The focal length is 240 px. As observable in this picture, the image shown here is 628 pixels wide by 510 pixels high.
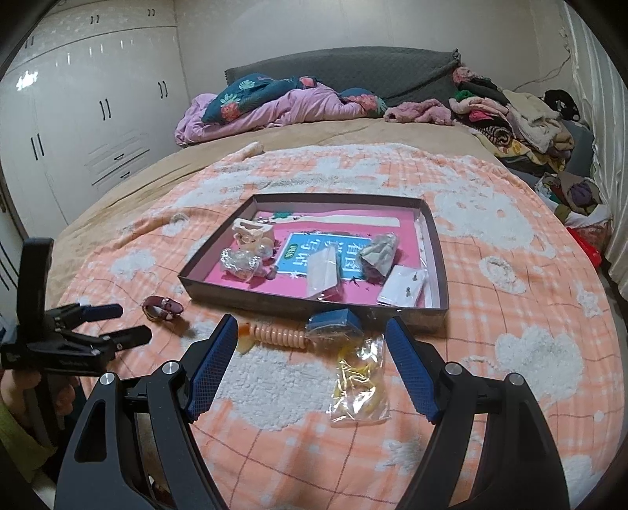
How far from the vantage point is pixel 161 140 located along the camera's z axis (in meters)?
2.032

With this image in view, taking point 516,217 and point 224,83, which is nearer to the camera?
point 516,217

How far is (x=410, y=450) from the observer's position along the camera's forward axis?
131 mm

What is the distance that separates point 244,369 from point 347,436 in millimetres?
118

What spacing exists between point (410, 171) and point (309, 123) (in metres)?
1.038

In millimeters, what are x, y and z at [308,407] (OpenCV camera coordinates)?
(-3, 130, 181)

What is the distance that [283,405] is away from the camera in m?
0.184

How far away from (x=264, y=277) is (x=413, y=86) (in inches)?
78.19

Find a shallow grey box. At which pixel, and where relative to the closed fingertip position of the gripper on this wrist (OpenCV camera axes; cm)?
(442, 271), offset (13.7, -2.2, 10.0)

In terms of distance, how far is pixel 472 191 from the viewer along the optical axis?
44.3cm

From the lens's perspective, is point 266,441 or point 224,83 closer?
point 266,441

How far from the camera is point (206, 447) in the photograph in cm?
14.9

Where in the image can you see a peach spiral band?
[275,336]

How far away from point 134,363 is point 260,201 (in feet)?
1.121

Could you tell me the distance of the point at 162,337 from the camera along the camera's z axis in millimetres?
246

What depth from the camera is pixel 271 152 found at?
82.4cm

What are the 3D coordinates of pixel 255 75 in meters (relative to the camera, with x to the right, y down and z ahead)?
(-0.407, -1.319, 1.345)

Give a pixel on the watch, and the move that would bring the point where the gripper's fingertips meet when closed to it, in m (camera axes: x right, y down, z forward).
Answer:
[162,308], offset (-0.173, 0.022, 0.105)

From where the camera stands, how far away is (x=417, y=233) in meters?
0.339

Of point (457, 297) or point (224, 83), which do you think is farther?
point (224, 83)

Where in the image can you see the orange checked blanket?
(475, 451)

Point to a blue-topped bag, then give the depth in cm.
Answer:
(334, 324), 20.0 cm
